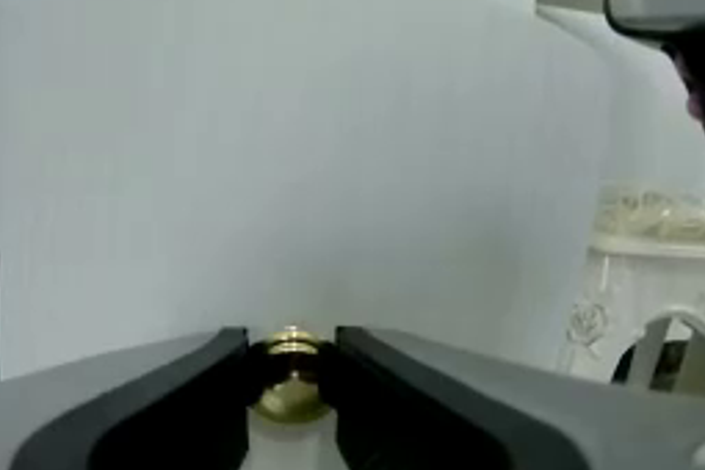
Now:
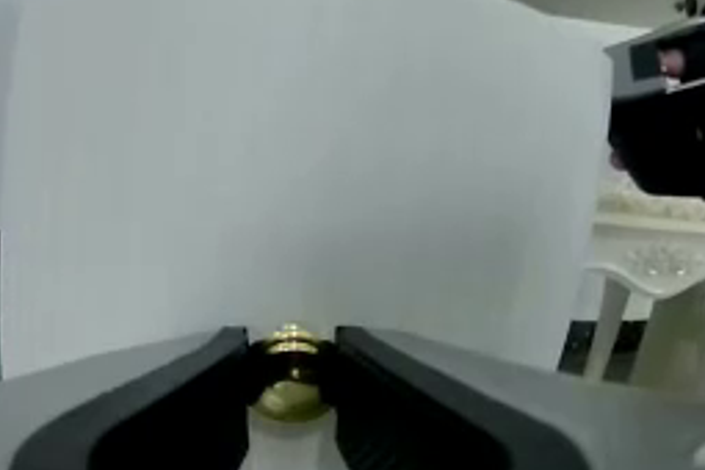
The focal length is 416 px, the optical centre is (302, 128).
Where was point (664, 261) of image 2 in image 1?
out of view
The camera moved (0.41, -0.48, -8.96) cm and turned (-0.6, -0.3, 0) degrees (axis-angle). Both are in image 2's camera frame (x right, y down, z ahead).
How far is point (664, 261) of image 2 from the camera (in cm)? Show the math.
Same point in image 1: out of view, so can't triangulate
Depth: about 32.6 cm
